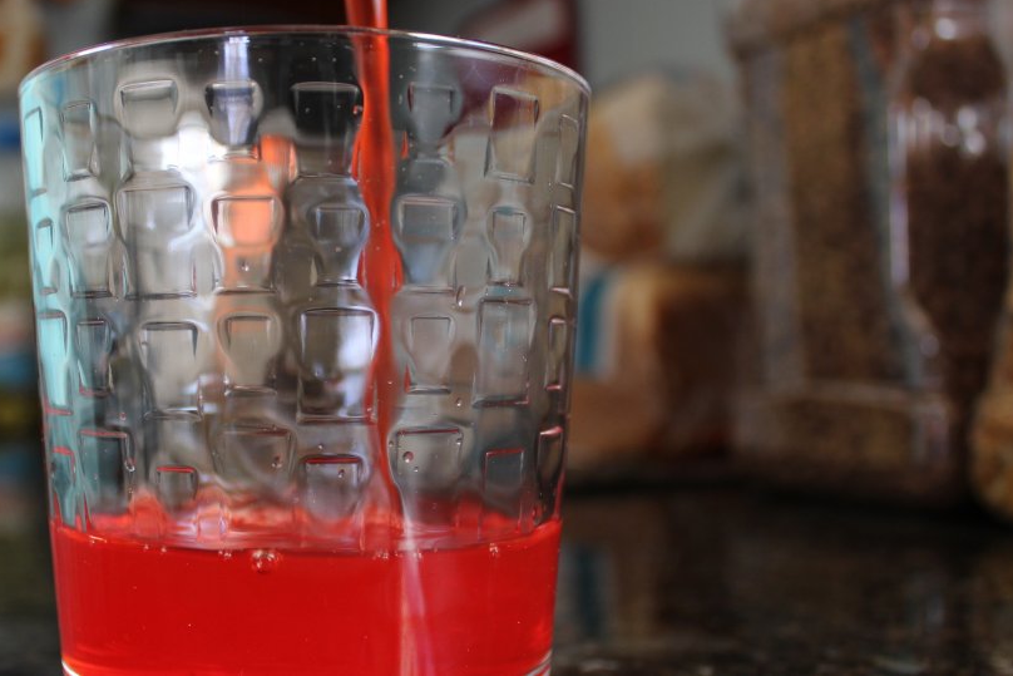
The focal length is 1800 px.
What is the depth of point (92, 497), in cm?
28.4
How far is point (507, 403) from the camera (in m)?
0.280
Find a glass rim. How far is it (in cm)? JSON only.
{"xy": [293, 29], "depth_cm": 26.3}
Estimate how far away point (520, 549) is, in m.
0.282
